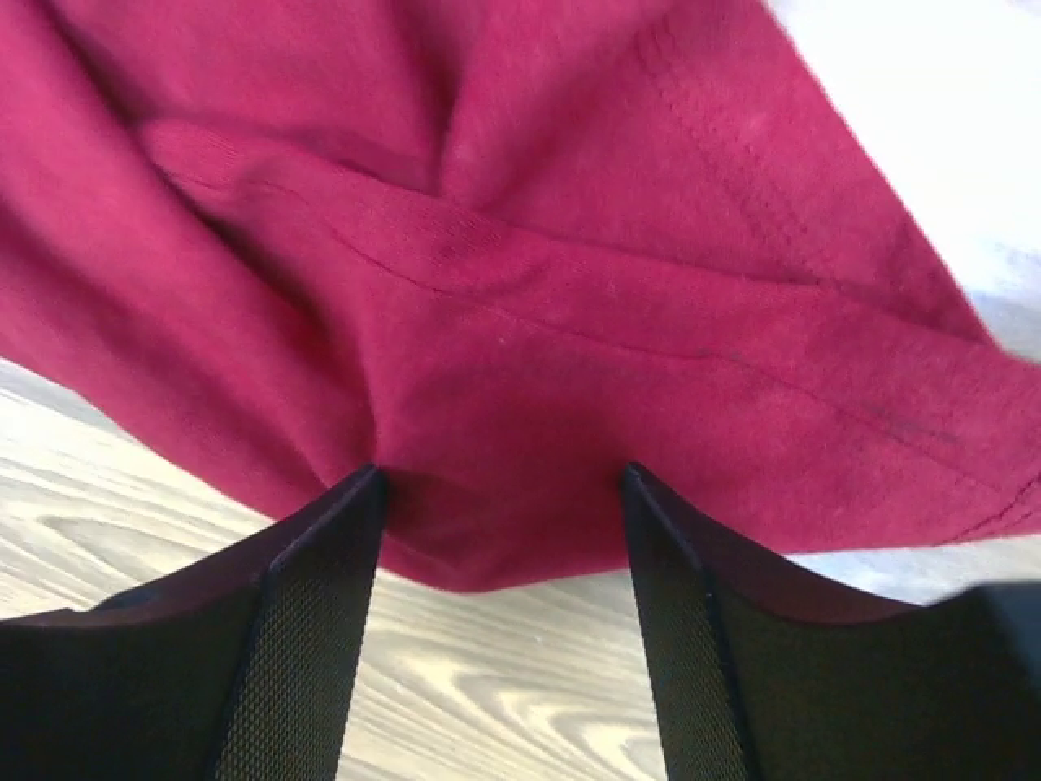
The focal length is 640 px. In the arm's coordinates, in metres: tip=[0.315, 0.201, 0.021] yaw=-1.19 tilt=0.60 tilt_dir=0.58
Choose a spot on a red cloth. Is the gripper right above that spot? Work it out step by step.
Red cloth: pixel (505, 251)
Spot straight below the gripper: (500, 475)
Gap right in the picture: about 0.002 m
Gap up in the picture: about 0.052 m
Picture right, in the arm's axes = (cos(yaw), sin(yaw)) = (cos(-1.19), sin(-1.19)) = (0.372, -0.928)
Picture up, in the arm's axes = (-sin(yaw), cos(yaw)) = (0.928, 0.372)
Move = gap right * picture right + gap up * picture up = 0.002 * (0.372, -0.928) + 0.052 * (0.928, 0.372) = (0.049, 0.017) m
Target = tip + move = (0.315, 0.201) + (0.049, 0.017) = (0.364, 0.218) m
Distance to move = sqrt(0.049^2 + 0.017^2) = 0.052 m
Lined up (within 0.02 m)? 0.052 >= 0.02, so no
